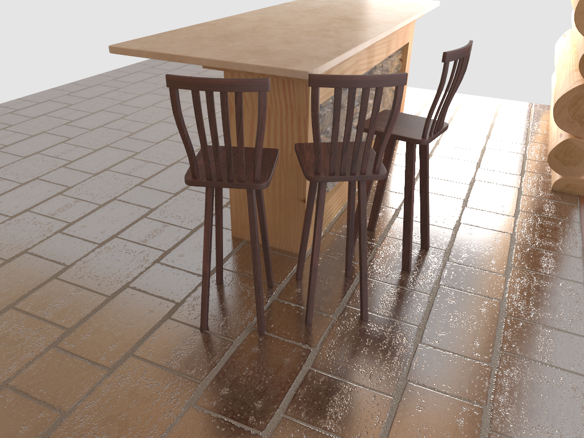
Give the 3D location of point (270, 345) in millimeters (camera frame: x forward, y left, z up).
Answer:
(2540, 107, -637)

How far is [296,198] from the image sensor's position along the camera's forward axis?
3083 mm

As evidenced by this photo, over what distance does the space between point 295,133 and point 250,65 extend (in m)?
0.57

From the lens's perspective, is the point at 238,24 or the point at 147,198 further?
the point at 147,198

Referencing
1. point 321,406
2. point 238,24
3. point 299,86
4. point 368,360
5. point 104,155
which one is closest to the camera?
point 321,406

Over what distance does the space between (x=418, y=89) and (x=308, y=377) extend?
5334mm

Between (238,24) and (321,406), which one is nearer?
(321,406)

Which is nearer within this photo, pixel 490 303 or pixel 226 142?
pixel 226 142

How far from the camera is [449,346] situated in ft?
8.40

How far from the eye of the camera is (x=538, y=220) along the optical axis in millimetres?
3706

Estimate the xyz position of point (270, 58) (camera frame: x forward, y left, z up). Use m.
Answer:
(2.53, 0.11, 0.80)

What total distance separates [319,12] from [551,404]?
3153 millimetres

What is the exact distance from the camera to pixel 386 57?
14.1 ft

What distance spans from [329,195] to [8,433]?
7.53ft

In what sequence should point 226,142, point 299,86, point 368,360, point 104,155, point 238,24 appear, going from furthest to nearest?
point 104,155, point 238,24, point 299,86, point 368,360, point 226,142

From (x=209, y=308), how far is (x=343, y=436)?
41.0 inches

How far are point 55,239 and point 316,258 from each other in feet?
6.20

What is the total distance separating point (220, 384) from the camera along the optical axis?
232 centimetres

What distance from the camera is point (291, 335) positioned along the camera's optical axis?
8.56 feet

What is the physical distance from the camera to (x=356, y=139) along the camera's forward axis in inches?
86.0

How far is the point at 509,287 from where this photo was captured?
300 cm

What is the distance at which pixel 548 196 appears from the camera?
4.06 metres

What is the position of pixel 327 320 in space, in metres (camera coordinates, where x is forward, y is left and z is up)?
(2.72, -0.19, -0.54)
